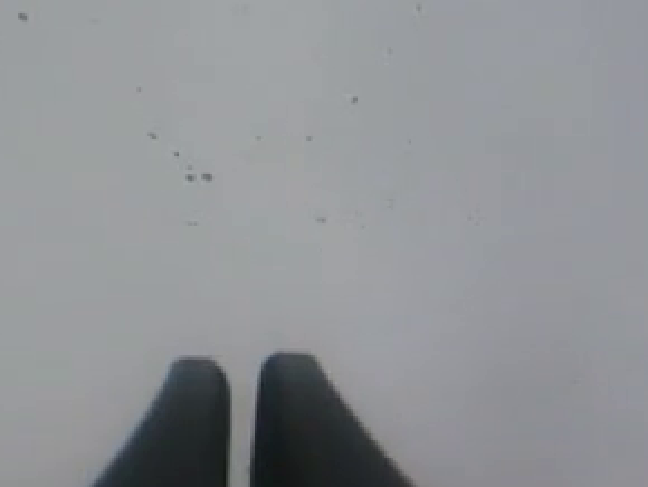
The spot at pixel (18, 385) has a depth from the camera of 0.620 m.
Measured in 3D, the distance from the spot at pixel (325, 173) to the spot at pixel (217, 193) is 0.062 m.
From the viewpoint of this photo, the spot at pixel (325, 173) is 0.625 m away.
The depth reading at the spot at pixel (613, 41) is 0.634 m.
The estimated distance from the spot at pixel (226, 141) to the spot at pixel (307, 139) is 0.046 m.
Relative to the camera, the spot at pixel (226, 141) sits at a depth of 0.609 m.
